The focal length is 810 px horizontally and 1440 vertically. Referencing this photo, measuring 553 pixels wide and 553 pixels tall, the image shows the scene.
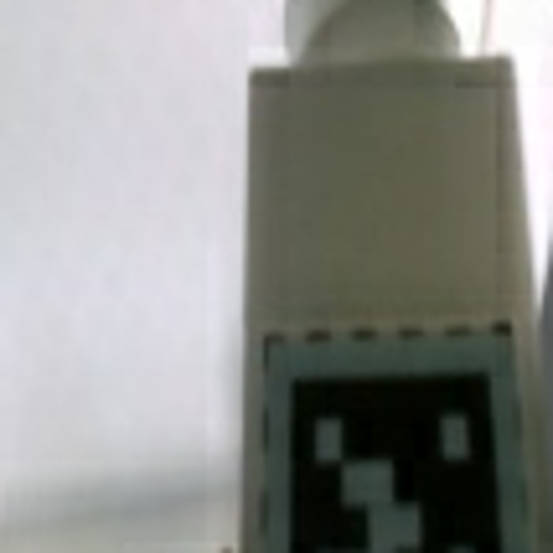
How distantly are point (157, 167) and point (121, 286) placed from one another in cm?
2.7

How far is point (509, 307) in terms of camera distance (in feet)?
0.25

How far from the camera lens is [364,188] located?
0.08 m

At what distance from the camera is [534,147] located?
0.578ft

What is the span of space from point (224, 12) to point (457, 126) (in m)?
0.12

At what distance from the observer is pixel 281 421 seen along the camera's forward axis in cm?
7.4

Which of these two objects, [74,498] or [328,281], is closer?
[328,281]

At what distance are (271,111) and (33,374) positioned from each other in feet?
0.55

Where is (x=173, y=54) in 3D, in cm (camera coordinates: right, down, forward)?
(-2.4, -2.9, 19.2)

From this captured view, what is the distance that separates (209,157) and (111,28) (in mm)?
32

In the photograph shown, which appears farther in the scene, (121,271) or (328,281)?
(121,271)

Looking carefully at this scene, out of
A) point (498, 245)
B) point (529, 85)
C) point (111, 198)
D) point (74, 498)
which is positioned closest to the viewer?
point (498, 245)

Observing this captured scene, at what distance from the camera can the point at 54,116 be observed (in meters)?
0.20

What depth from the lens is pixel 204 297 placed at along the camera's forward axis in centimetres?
22.8

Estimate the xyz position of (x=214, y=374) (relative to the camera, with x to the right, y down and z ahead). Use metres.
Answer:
(-0.018, 0.016, 0.243)

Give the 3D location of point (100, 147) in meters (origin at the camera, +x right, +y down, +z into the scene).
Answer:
(-0.043, -0.018, 0.202)

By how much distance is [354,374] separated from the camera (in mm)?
75

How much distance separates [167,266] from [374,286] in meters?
0.15

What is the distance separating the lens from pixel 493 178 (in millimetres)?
79

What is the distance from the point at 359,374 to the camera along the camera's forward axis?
7.5 centimetres

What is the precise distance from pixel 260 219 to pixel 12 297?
0.516 ft

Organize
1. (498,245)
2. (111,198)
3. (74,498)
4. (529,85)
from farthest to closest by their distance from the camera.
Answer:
(74,498)
(111,198)
(529,85)
(498,245)
